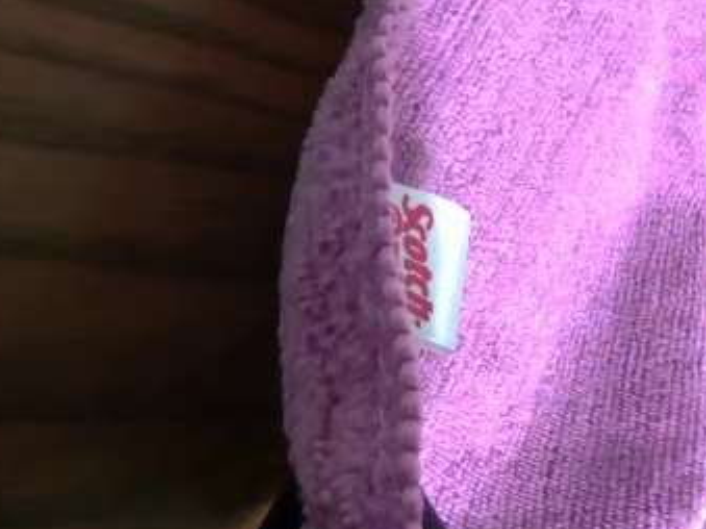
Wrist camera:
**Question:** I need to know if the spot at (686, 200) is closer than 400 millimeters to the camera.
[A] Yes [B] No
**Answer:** [A]

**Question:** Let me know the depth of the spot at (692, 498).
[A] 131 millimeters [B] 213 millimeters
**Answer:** [A]

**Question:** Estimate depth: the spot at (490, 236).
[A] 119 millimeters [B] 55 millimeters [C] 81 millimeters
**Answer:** [A]

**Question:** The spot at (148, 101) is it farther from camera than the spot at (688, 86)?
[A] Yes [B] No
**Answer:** [B]

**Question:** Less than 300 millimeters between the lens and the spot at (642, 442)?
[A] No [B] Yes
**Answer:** [B]

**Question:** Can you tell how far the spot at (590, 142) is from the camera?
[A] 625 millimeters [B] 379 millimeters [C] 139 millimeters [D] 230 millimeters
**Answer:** [C]

